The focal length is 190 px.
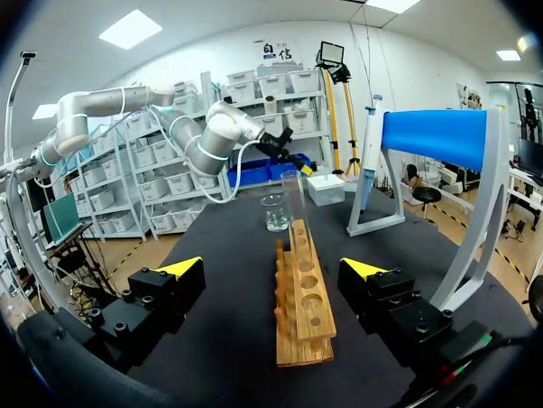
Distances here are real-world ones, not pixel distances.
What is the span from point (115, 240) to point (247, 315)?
3331 millimetres

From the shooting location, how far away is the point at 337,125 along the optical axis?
2183mm

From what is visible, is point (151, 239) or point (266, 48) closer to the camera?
point (266, 48)

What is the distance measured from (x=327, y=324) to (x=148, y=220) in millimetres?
2574

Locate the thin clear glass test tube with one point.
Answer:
[293,199]

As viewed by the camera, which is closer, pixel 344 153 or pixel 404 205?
pixel 404 205

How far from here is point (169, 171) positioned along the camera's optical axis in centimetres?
239.2

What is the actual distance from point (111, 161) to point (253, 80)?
6.797 feet

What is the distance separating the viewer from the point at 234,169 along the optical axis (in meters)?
2.131

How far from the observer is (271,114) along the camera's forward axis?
1615mm

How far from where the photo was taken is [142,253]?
6.282 ft

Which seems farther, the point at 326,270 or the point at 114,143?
the point at 114,143

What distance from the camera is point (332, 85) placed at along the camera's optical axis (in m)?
1.985

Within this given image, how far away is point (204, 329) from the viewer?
0.237 m

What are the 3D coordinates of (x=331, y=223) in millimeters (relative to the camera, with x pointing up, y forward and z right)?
(-52, 488, 159)

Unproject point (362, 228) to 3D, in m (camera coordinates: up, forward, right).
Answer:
(-0.060, 0.406, 0.211)

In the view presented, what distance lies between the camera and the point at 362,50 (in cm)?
178.8

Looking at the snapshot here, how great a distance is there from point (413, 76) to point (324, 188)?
3132 millimetres
